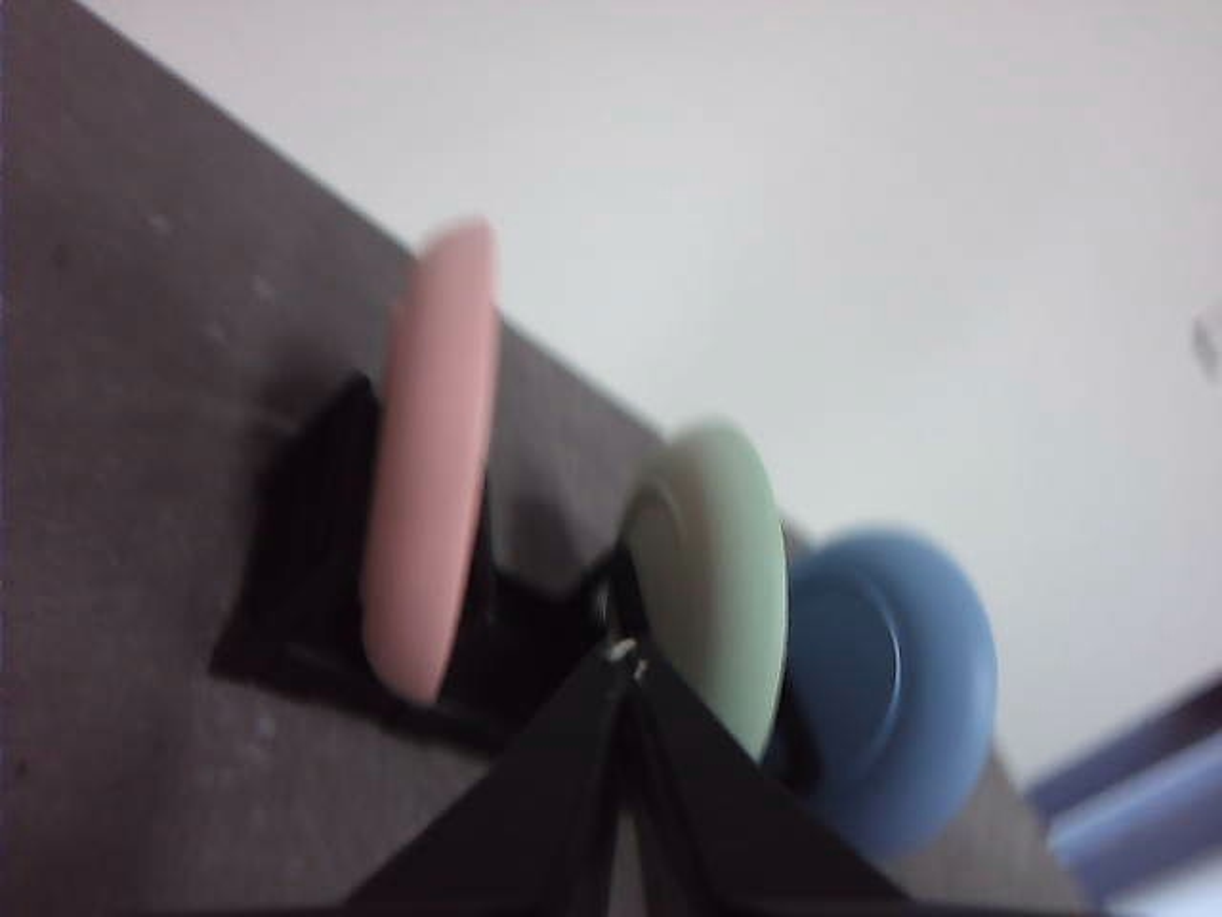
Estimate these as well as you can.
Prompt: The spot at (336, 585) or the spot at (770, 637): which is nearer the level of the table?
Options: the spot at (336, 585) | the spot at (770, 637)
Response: the spot at (336, 585)

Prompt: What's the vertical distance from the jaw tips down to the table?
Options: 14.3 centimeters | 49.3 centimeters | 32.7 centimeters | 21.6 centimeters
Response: 21.6 centimeters

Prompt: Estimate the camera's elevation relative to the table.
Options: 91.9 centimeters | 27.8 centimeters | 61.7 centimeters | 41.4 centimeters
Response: 27.8 centimeters

